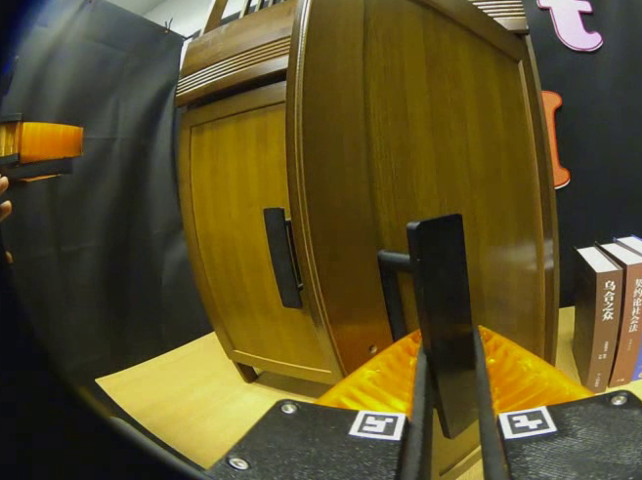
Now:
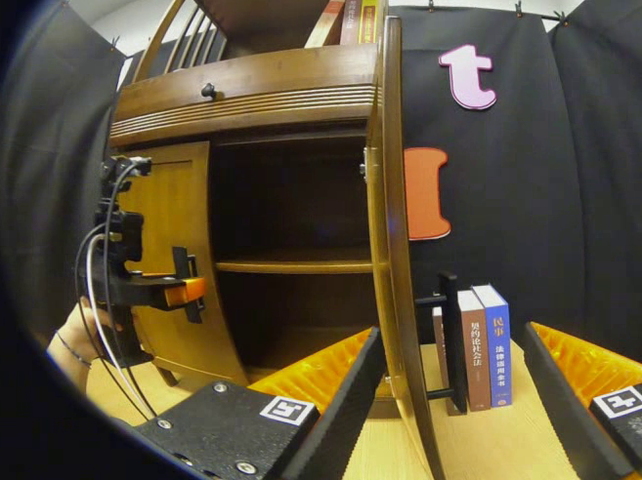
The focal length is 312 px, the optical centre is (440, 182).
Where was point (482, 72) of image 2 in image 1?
[583, 15]
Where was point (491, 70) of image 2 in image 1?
[591, 13]
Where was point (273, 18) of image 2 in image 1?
out of view
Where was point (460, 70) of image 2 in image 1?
[561, 13]
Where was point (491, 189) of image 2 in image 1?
[612, 137]
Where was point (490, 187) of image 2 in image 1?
[611, 135]
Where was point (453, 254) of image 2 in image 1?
[577, 208]
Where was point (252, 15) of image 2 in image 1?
out of view
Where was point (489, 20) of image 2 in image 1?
out of view
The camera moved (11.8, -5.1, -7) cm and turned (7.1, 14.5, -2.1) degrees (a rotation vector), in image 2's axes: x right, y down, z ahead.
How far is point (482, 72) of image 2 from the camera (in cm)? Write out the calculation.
Same point in image 1: (583, 15)
Lens distortion: too large to triangulate
Depth ≈ 103.6 cm
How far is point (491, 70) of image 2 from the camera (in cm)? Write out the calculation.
Same point in image 1: (591, 13)
Lens distortion: too large to triangulate
Depth ≈ 104.1 cm
